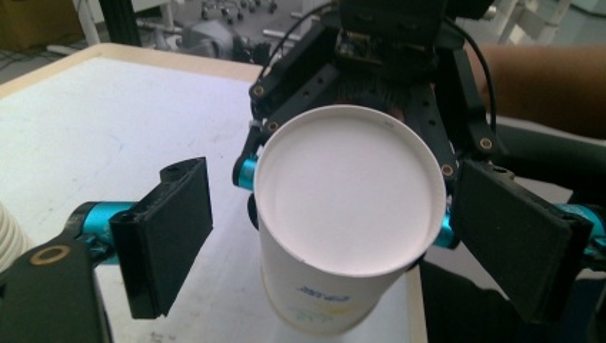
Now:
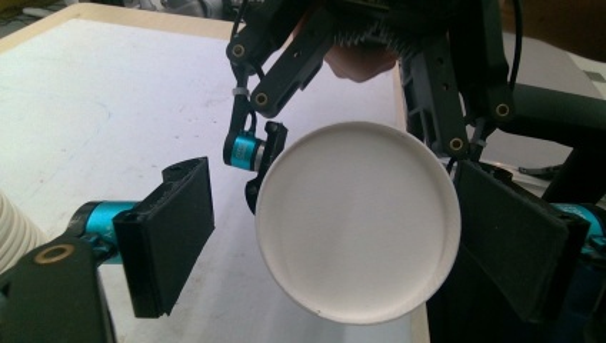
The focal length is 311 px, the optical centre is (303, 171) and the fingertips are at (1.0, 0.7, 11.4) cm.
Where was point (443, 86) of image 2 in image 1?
[430, 123]
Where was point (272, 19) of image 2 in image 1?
[287, 70]
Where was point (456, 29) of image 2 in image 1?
[439, 82]
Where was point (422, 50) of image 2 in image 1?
[411, 97]
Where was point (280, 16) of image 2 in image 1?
[294, 68]
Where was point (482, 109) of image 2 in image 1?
[468, 147]
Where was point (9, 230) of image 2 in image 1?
[9, 244]
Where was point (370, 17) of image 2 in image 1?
[368, 71]
